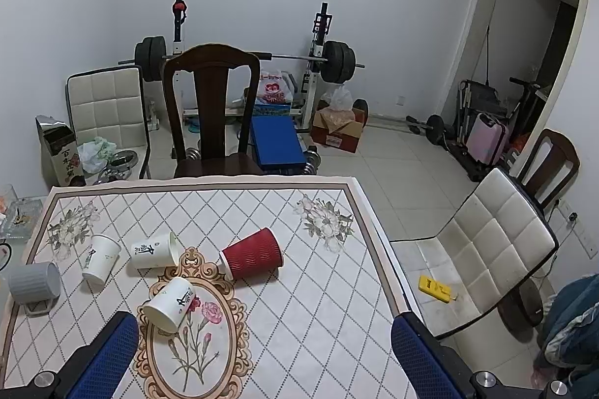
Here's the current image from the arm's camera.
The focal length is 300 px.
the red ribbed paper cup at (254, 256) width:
7.5 cm.
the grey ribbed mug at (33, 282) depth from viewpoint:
47.3 cm.
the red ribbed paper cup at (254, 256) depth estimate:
58.5 cm.
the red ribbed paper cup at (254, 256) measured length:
11.5 cm.
